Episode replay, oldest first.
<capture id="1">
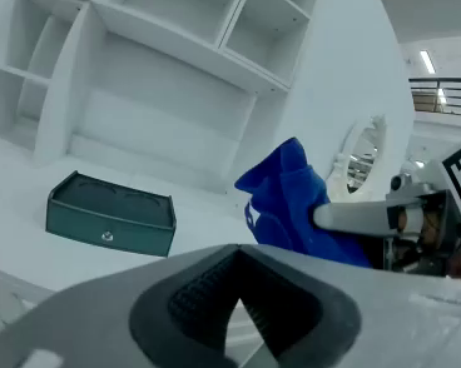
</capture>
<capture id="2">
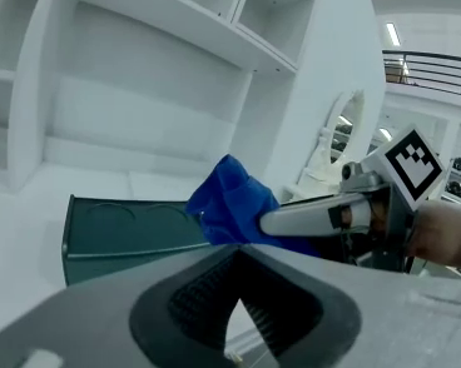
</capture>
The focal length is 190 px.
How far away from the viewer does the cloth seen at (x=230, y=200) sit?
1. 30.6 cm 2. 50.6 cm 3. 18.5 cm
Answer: 3. 18.5 cm
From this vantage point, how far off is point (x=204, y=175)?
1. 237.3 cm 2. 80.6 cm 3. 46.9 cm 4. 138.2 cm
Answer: 2. 80.6 cm
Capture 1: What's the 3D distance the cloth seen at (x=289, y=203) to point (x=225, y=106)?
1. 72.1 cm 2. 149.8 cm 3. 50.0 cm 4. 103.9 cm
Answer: 1. 72.1 cm
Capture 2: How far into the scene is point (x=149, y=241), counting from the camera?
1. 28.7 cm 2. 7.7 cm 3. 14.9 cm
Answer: 1. 28.7 cm
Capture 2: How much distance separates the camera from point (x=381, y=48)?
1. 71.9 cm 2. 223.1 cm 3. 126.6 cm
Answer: 3. 126.6 cm
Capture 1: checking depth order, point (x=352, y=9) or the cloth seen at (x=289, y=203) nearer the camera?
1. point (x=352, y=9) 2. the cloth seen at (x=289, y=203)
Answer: 2. the cloth seen at (x=289, y=203)
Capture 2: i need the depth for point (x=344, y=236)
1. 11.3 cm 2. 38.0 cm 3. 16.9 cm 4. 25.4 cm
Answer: 3. 16.9 cm
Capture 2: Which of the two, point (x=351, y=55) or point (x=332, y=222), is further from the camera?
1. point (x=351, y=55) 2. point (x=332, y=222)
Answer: 1. point (x=351, y=55)
